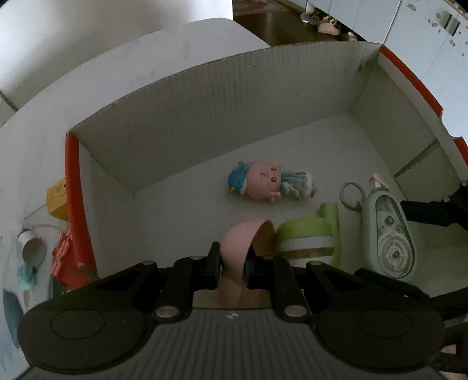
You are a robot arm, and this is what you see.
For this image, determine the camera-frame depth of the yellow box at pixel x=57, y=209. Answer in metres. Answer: About 0.163 metres
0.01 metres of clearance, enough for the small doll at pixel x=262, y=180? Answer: No
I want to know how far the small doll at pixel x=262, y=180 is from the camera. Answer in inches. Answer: About 6.5 inches
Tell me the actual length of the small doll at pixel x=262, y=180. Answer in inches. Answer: About 2.9 inches
